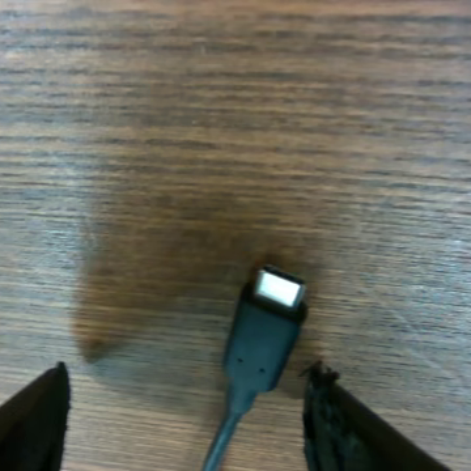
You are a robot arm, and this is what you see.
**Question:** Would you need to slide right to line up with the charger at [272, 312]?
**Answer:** yes

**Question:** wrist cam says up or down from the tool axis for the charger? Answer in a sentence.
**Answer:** Going by the hand-eye camera, the hand must shift toward the charger up.

